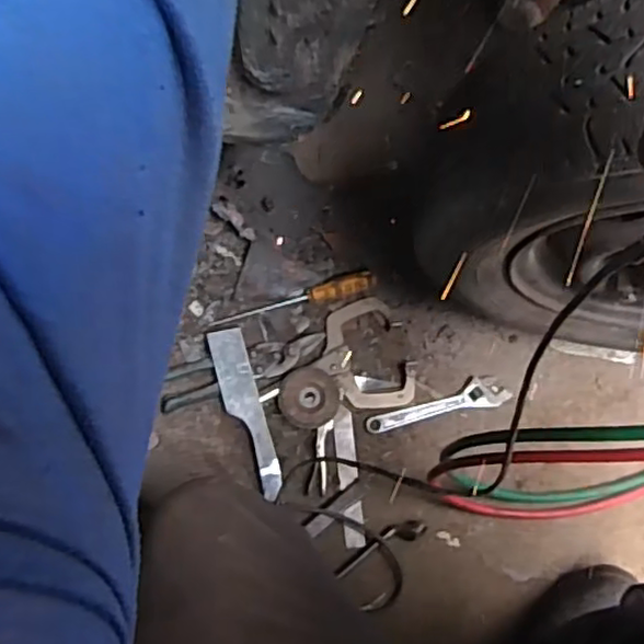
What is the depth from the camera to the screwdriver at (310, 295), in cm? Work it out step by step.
Edges: (209, 331), (371, 273)
True span across the line of sight: about 24.0 cm
Apparent span = sqrt((371 - 209)^2 + (331 - 273)^2) = 172 px
Focal length: about 700 px
Distance from the camera = focal length * true span / apparent span = 700 * 24.0 / 172 = 97.7 cm
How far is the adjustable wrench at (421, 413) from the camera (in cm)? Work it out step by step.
Edges: (364, 421), (507, 389)
True span across the line of sight: about 20.1 cm
Apparent span = sqrt((507 - 364)^2 + (421 - 389)^2) = 147 px
Distance from the camera = focal length * true span / apparent span = 700 * 20.1 / 147 = 95.7 cm
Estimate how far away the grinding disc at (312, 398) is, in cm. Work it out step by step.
Edges: (308, 365), (308, 431)
True span across the line of sight: about 8.8 cm
Apparent span = 431 - 365 = 66 px
Distance from the camera = focal length * true span / apparent span = 700 * 8.8 / 66 = 93.3 cm
